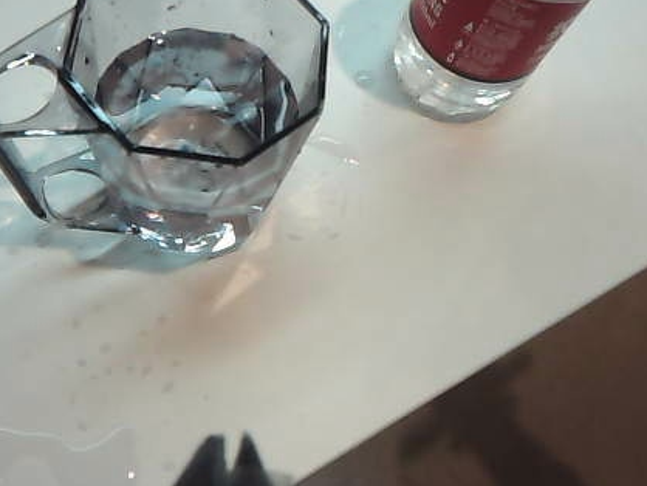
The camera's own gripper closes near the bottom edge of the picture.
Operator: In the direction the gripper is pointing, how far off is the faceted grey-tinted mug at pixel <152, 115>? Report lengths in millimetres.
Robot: 205
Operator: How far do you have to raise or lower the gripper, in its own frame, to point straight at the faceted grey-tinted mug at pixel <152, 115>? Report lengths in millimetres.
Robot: 38 down
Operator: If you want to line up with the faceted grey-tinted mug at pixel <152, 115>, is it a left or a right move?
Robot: left
